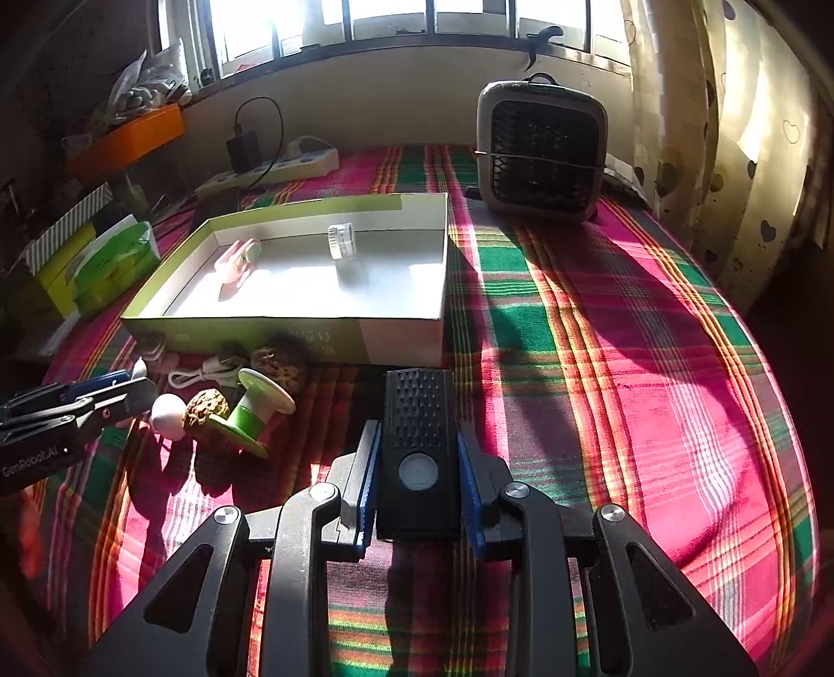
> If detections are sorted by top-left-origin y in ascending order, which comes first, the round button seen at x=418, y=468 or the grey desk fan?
the grey desk fan
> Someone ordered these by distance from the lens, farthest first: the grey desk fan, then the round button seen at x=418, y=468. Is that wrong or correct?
correct
